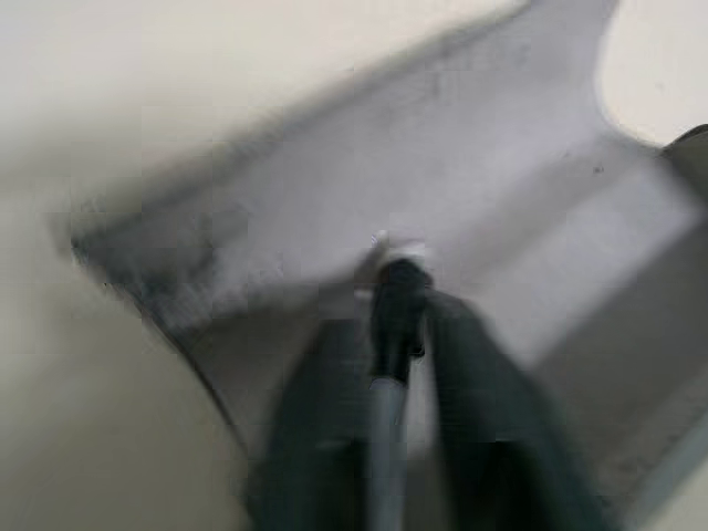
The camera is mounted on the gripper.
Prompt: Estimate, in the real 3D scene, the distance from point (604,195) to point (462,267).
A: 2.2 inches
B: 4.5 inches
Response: A

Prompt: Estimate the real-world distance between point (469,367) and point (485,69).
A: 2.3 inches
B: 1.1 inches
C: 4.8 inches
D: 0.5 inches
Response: C

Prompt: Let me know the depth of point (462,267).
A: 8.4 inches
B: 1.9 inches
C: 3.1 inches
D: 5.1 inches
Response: D

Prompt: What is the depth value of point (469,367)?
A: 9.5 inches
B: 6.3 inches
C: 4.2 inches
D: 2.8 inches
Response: D

